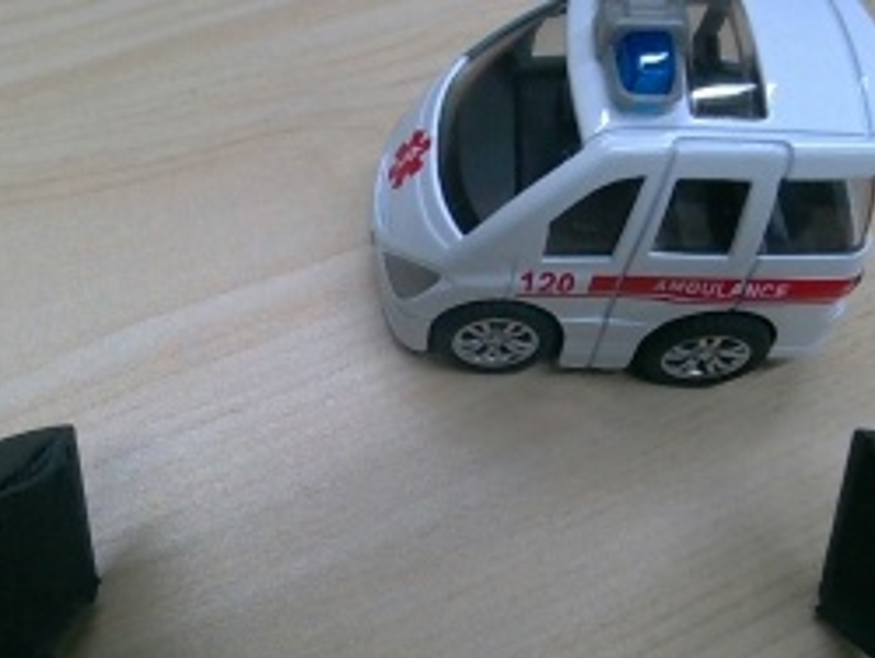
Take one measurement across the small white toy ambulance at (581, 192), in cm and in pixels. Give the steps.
Actual span ~ 5.9 cm
Edge pixels: (376, 192), (873, 192)
Span in pixels = 873 - 376 = 497 px
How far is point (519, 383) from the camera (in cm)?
11.0
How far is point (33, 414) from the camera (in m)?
0.108
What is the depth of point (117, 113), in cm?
13.4
